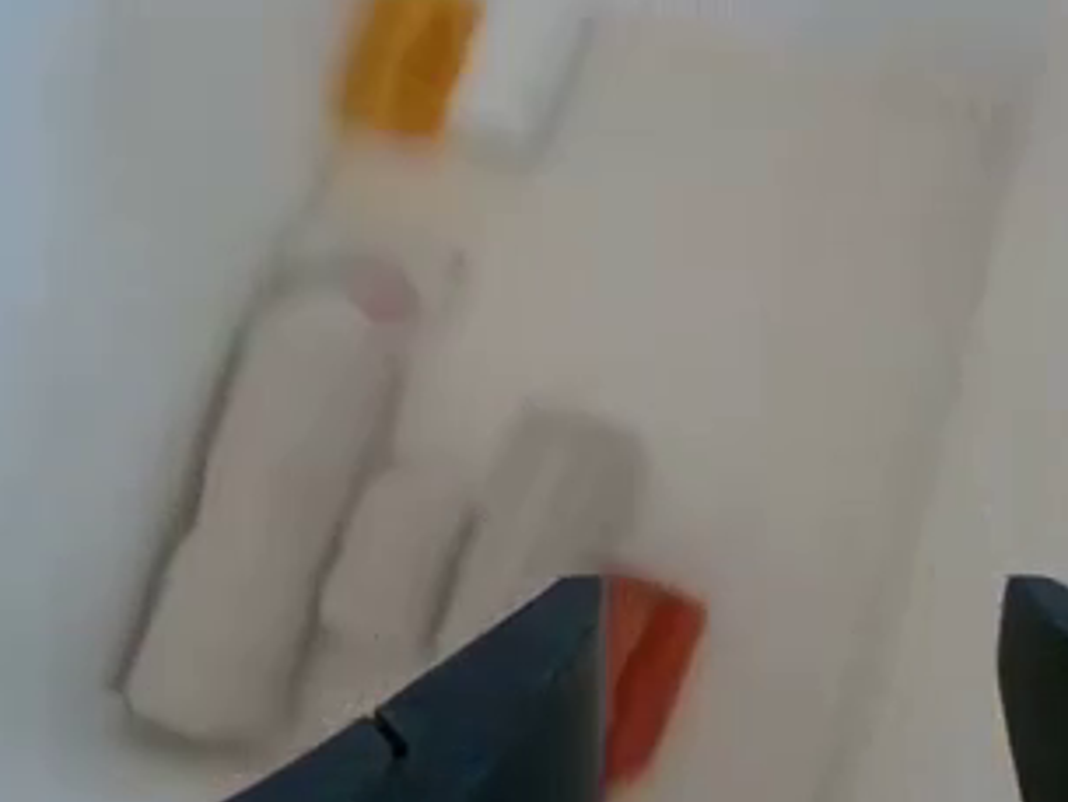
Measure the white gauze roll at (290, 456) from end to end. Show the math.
Real size ≈ 16.8 cm
Edges: (194, 736), (346, 295)
Size in the image = √((346 - 194)² + (736 - 295)²) = 466 px
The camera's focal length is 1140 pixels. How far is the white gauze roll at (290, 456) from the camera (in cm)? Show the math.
Depth = focal length · real size / size in the image = 1140 · 16.8 / 466 = 41.1 cm
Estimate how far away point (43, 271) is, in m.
0.327
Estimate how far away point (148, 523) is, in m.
0.410
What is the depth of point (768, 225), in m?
0.458
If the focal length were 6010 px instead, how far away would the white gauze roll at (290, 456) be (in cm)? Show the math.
Depth = focal length · real size / size in the image = 6010 · 16.8 / 466 = 216.7 cm
